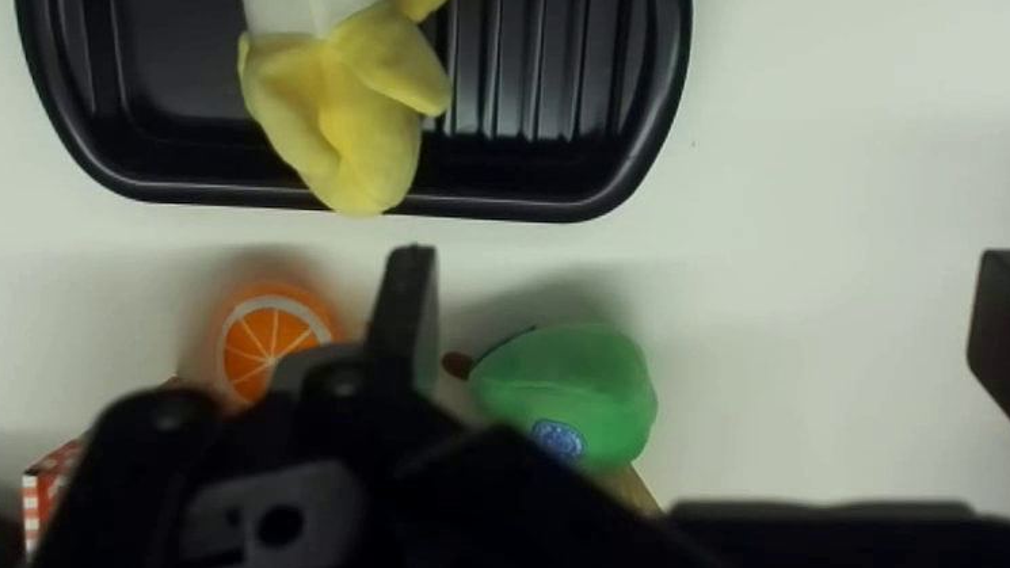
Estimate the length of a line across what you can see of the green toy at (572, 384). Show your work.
True size ≈ 7.2 cm
Endpoints: (505, 342), (648, 432)
Apparent size = √((648 - 505)² + (432 - 342)²) = 169 px
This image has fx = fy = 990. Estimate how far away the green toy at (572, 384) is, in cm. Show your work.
Distance from the camera = focal length · true size / apparent size = 990 · 7.2 / 169 = 42.2 cm
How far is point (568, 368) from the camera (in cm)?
41.8
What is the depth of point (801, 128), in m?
0.426
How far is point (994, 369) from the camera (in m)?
0.152
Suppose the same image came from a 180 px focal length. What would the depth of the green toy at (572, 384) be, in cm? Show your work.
Distance from the camera = focal length · true size / apparent size = 180 · 7.2 / 169 = 7.7 cm
